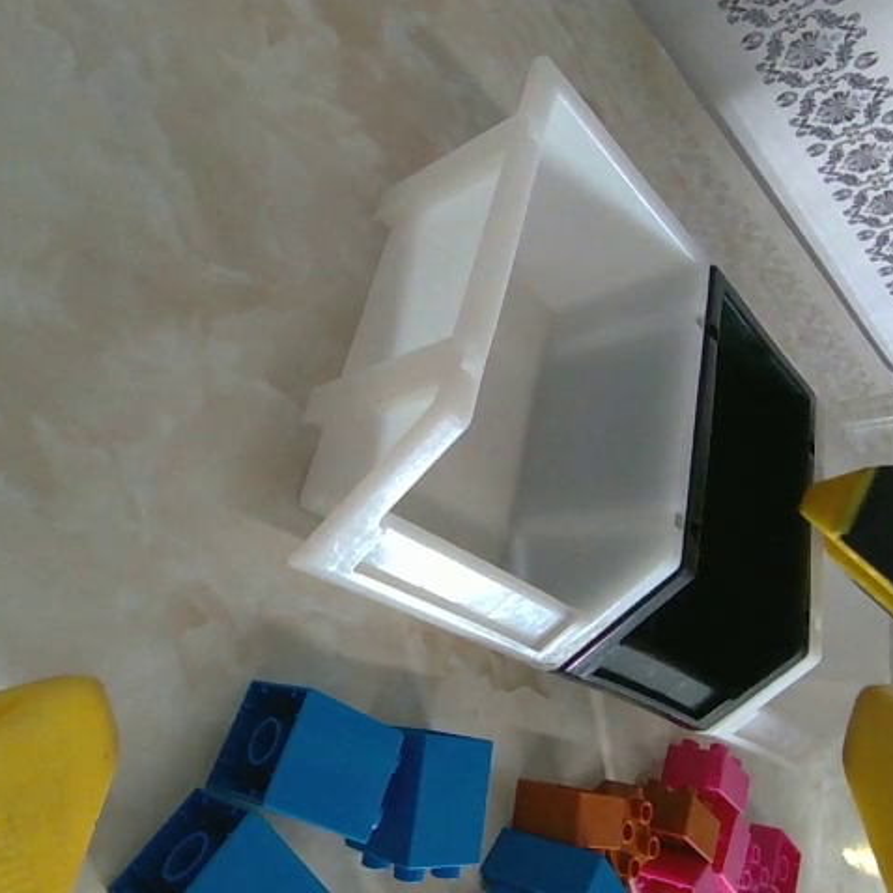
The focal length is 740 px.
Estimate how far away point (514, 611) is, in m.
0.251
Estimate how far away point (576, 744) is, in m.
0.330
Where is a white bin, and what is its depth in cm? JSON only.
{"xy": [496, 486], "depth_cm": 31.3}
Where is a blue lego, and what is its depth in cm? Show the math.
Location: (309, 757)
Edges: (231, 727), (387, 785)
Size in the image = √((387 - 231)² + (785 - 727)²) = 166 px
Actual size ≈ 4.9 cm
Depth = focal length · actual size / size in the image = 740 · 4.9 / 166 = 21.8 cm
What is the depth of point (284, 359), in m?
0.248
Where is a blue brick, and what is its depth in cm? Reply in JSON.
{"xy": [434, 813], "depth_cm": 22.7}
